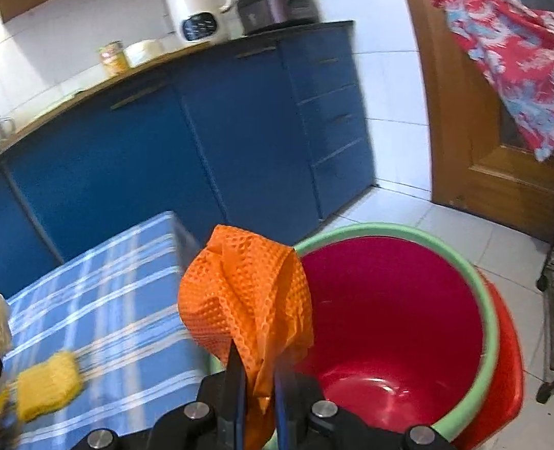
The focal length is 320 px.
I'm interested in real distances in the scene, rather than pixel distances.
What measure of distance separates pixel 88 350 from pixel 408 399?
1.390 feet

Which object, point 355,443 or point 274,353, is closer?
point 355,443

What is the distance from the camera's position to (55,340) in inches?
11.13

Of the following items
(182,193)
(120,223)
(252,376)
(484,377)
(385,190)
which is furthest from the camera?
(385,190)

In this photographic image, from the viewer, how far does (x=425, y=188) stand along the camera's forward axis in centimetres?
126.5

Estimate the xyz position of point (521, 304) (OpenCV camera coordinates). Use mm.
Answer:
(755, 207, 723)

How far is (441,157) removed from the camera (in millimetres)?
1096

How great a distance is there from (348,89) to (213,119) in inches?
24.84

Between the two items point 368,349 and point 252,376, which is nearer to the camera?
point 252,376

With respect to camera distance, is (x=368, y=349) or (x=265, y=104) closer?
(x=368, y=349)

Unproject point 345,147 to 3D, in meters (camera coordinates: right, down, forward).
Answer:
(0.279, -0.322, 1.243)

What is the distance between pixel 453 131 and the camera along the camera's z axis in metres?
0.996

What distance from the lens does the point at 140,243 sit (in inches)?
16.33

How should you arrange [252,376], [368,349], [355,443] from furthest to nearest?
[368,349] → [252,376] → [355,443]

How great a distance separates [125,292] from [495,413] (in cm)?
41.0

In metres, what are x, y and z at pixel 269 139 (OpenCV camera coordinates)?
(-0.022, -0.276, 0.988)

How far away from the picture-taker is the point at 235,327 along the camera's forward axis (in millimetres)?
99

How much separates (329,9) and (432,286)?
1.250 m

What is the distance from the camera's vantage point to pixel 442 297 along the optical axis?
0.945 ft

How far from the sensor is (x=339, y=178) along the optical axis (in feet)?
4.171

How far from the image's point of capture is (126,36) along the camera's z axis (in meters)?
1.013

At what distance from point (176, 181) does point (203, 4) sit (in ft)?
1.973

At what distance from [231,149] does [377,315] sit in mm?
682
